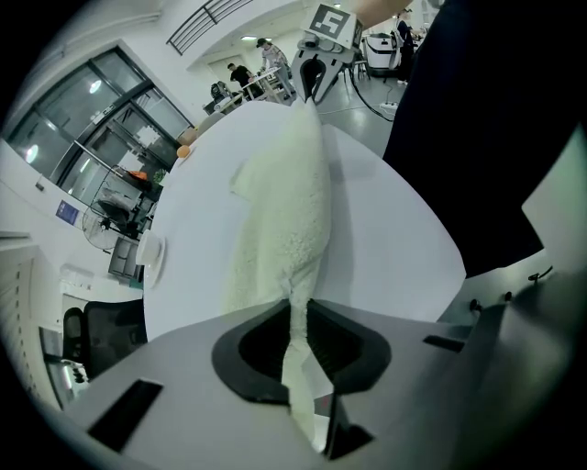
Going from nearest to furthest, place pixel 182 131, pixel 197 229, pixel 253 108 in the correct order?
1. pixel 197 229
2. pixel 253 108
3. pixel 182 131

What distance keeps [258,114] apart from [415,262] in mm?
625

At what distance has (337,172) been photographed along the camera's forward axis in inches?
7.12

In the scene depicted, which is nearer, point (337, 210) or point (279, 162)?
point (337, 210)

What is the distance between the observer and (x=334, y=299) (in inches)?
4.86

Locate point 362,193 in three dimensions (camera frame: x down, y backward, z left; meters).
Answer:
(-0.050, -0.155, -0.084)

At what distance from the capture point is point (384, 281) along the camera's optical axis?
11.3cm

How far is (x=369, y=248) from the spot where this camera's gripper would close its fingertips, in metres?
0.081

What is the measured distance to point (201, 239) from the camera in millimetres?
232

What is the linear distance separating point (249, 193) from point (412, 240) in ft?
0.759

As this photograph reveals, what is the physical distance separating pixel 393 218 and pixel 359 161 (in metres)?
0.101

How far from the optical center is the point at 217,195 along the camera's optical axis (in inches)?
10.51

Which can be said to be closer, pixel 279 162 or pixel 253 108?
pixel 279 162

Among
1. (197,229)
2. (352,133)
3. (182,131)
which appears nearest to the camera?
(197,229)

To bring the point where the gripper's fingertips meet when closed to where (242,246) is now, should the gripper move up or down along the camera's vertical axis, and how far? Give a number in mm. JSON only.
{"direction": "up", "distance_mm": 38}

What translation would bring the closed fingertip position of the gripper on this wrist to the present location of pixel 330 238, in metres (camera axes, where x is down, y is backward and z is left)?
(-0.049, -0.038, -0.032)

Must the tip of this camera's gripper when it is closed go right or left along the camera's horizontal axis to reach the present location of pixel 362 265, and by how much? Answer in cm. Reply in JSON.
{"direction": "right", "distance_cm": 5.9}

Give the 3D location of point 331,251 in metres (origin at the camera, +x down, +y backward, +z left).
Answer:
(0.018, -0.143, -0.040)

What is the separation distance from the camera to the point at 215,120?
2.465 feet

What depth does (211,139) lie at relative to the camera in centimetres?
49.7

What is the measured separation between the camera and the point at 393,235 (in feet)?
0.409

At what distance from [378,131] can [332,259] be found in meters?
1.874

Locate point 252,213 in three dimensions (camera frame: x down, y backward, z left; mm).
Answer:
(-29, -185, 57)

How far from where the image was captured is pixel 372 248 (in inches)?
5.05

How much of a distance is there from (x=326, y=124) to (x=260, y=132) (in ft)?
0.604

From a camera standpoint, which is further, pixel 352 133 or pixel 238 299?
pixel 352 133

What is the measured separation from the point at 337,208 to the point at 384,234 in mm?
60
